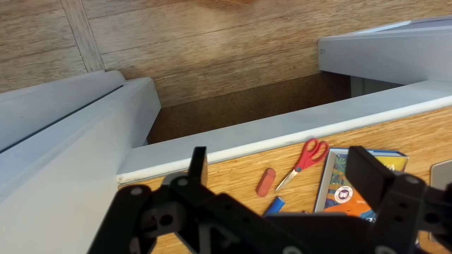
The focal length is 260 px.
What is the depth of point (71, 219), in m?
0.310
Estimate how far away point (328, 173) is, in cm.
50.4
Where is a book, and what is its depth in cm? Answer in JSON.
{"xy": [339, 198], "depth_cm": 50.8}
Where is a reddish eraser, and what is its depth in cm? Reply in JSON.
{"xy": [267, 179], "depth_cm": 49.6}
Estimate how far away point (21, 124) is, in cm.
42.9
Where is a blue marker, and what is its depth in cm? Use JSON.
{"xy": [278, 203], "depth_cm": 51.4}
